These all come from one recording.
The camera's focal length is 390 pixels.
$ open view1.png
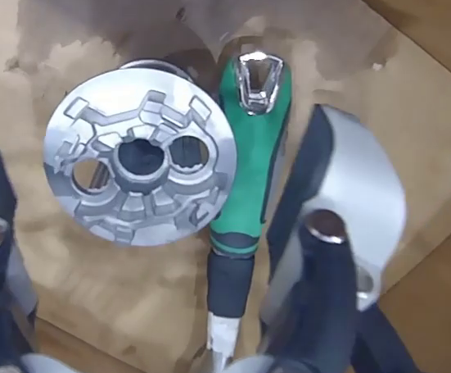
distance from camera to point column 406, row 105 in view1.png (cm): 18
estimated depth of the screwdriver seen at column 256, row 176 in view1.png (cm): 16
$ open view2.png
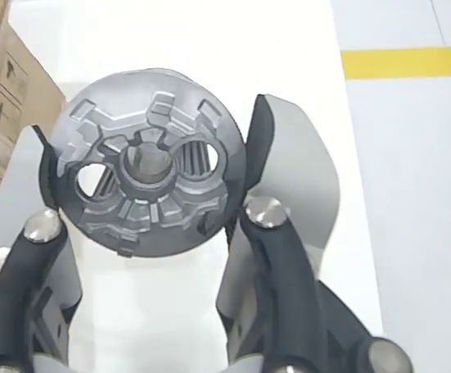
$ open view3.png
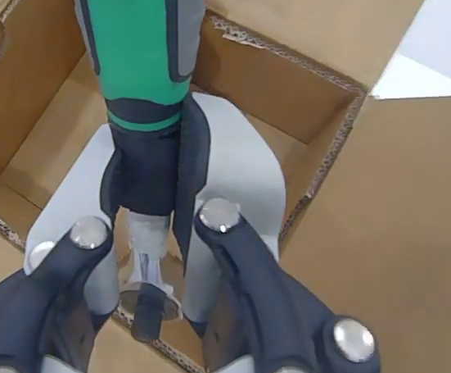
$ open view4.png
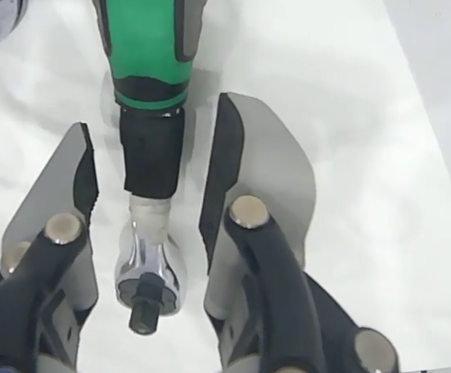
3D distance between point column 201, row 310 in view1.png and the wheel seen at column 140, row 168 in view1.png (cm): 13
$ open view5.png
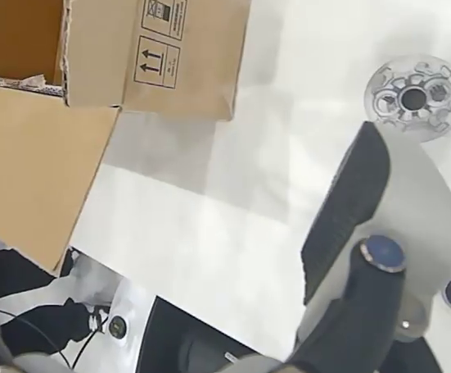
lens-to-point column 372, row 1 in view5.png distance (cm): 32
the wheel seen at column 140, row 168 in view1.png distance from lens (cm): 11
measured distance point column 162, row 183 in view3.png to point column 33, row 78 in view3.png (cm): 35
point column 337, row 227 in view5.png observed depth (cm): 10
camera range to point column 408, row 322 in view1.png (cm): 21
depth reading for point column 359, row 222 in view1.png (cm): 9
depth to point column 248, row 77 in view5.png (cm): 39
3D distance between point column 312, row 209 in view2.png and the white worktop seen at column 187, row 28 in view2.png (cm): 44
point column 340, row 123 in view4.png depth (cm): 13
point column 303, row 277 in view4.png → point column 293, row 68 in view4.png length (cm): 6
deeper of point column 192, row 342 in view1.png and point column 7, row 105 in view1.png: point column 192, row 342 in view1.png
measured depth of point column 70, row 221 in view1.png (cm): 19
